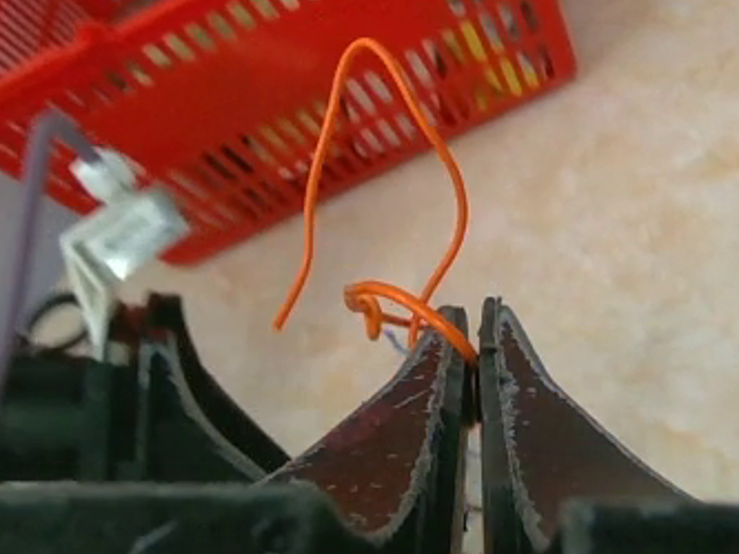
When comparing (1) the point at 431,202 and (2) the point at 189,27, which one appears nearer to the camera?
(2) the point at 189,27

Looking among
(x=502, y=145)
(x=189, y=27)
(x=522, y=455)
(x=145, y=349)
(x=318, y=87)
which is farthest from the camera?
(x=502, y=145)

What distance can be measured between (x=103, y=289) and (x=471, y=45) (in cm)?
33.2

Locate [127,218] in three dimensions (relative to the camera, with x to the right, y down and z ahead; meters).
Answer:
(-0.103, -0.026, 0.395)

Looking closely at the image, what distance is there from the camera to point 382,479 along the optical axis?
3.15 inches

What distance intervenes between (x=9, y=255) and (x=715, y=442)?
2.213 feet

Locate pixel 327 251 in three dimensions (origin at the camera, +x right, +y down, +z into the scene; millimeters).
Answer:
(-31, -21, 701)

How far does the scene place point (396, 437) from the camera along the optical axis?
0.298 ft

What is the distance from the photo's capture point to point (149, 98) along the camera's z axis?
60.2 centimetres

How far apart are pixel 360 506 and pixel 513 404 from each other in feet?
0.11

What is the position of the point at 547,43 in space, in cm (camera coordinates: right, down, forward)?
(13.1, -17.4, 62.5)

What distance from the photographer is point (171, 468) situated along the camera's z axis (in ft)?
1.28

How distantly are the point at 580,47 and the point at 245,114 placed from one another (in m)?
0.27

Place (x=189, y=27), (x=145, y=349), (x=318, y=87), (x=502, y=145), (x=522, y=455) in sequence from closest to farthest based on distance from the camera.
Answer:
(x=522, y=455) → (x=145, y=349) → (x=189, y=27) → (x=318, y=87) → (x=502, y=145)

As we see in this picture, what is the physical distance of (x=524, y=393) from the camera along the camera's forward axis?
10.3 cm

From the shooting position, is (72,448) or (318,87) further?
(318,87)

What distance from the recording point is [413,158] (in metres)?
0.71

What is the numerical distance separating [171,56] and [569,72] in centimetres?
29.2

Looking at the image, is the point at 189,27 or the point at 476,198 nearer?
the point at 189,27

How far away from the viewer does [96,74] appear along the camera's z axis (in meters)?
0.57

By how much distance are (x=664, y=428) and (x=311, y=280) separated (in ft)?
1.01

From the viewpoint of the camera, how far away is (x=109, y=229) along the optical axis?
1.301ft

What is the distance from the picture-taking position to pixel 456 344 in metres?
0.12
